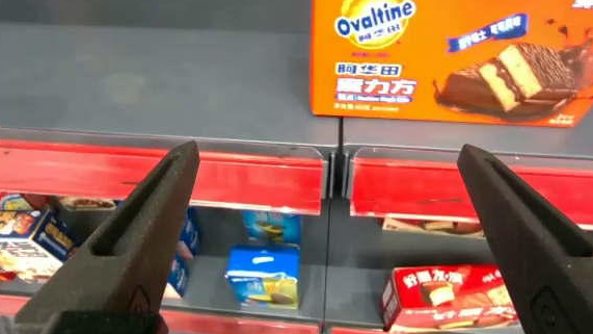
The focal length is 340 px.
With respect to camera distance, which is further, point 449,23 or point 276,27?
point 276,27

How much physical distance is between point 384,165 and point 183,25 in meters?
0.230

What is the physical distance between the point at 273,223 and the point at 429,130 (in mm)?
386

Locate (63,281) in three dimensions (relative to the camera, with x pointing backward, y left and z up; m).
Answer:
(-0.071, 0.047, -0.023)

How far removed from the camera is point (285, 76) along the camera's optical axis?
0.862 ft

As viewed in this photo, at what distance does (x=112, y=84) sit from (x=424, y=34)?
230 millimetres

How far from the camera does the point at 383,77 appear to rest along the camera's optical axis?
20.5 centimetres

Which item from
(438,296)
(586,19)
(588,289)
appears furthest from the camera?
(438,296)

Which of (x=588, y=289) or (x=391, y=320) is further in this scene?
(x=391, y=320)

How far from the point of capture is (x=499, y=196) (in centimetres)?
9.5

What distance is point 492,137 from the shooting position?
216mm

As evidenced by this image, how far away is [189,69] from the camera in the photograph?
27.3 centimetres

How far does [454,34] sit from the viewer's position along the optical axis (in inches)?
7.07

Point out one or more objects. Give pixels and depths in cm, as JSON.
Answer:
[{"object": "blue pack", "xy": [272, 274], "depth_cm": 47.1}, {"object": "red box", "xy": [443, 294], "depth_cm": 45.6}]

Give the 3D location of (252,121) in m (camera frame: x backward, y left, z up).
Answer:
(-0.235, 0.030, 0.032)

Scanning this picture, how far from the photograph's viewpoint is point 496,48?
18.3 centimetres

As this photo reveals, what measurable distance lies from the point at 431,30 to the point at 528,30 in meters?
0.050

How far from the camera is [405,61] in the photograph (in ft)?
0.639
